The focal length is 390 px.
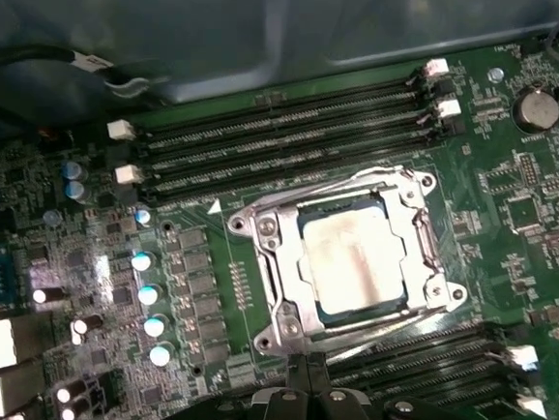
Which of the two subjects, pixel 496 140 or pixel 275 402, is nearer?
pixel 275 402

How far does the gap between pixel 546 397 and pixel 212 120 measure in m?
0.206

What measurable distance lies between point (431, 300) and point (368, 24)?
0.409 ft

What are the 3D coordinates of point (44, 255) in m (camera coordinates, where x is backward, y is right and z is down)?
(-0.171, -0.106, 0.020)

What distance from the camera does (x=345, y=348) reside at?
0.173 metres

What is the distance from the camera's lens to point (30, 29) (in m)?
0.122

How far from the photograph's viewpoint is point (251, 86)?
0.190 m

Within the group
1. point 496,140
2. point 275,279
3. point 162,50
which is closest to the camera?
point 162,50

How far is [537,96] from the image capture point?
0.193 m

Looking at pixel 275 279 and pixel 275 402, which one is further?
pixel 275 279

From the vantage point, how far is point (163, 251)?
17.6 centimetres

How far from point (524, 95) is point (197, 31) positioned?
16.3 cm

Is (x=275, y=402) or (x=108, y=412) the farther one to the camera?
(x=108, y=412)

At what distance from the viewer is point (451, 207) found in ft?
0.616

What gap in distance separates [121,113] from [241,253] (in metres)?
0.087

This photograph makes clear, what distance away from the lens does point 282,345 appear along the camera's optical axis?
0.560 feet

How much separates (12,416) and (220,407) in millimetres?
105

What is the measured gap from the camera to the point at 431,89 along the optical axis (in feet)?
0.595

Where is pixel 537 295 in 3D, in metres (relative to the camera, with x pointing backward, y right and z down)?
(-0.184, 0.126, 0.042)

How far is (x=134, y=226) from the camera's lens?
0.175 m

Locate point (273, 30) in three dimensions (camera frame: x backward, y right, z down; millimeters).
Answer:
(-151, -2, -70)

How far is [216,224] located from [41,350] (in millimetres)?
92

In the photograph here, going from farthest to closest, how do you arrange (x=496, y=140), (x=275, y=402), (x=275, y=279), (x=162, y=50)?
1. (x=496, y=140)
2. (x=275, y=279)
3. (x=162, y=50)
4. (x=275, y=402)
